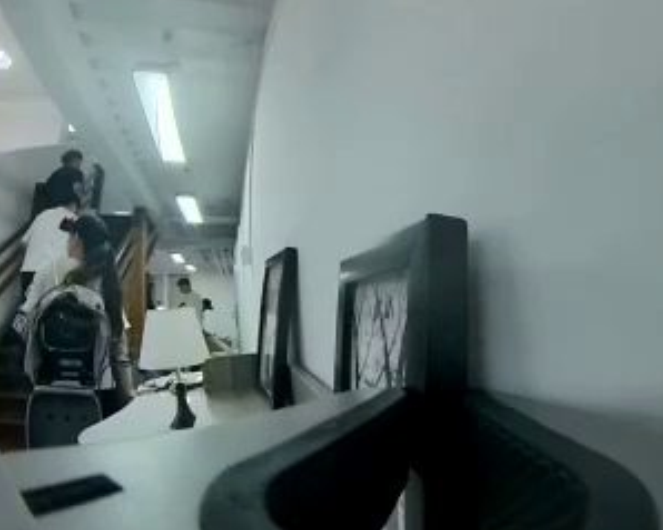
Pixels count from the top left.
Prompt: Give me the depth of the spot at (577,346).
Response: Approx. 6.7 cm

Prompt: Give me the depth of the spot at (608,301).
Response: Approx. 5.9 cm

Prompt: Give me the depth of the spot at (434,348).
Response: Approx. 10.1 cm

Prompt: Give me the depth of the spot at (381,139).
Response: Approx. 18.5 cm

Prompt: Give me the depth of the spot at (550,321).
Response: Approx. 7.6 cm

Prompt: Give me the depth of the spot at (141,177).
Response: Approx. 369.0 cm

